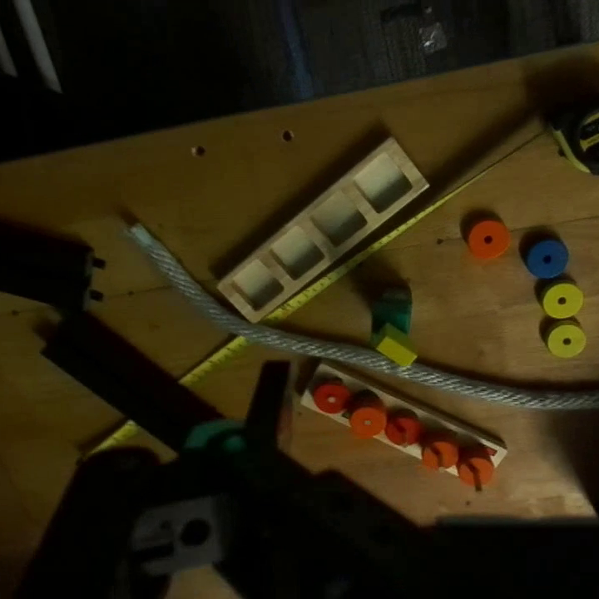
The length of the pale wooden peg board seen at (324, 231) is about 8.5 in.
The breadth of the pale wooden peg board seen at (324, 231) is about 2.1 in.
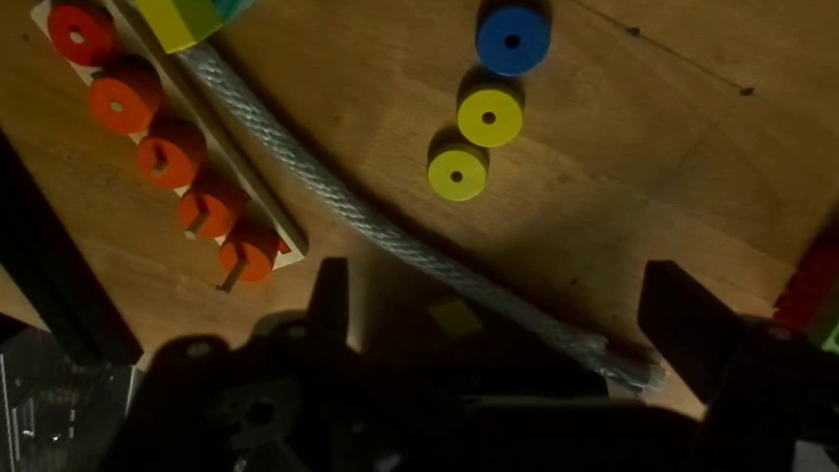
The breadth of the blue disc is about 1.4 in.
